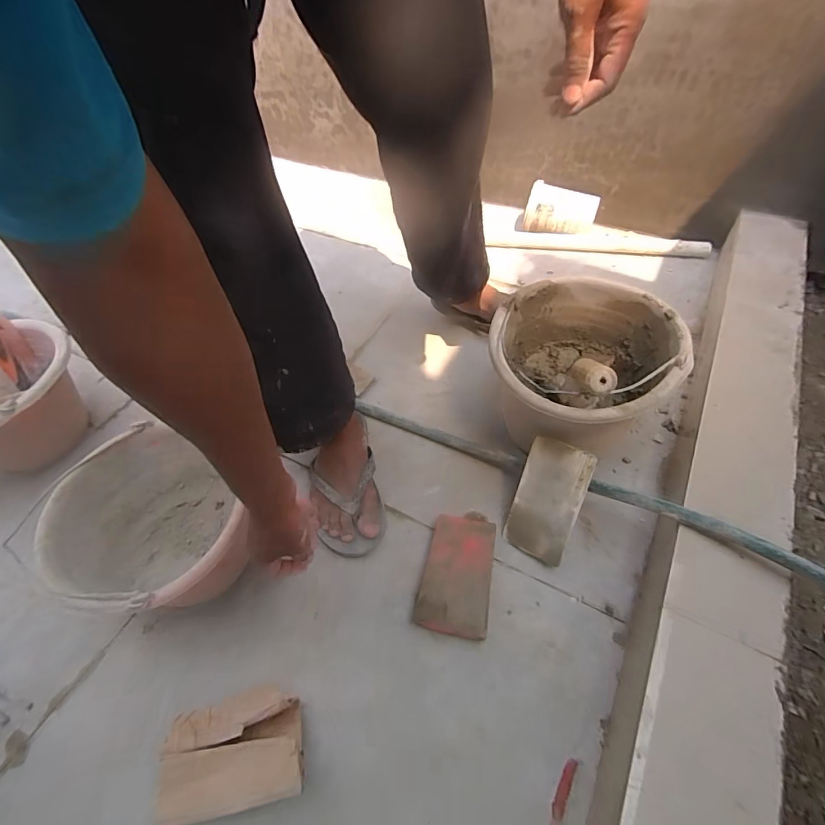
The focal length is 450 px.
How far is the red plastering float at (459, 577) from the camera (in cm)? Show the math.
Opposite edges: (472, 513), (449, 636)
Actual span ≈ 16.9 cm
Apparent span = √((472 - 449)² + (636 - 513)²) = 125 px
Distance from the camera = focal length × actual span / apparent span = 450 × 16.9 / 125 = 60.8 cm
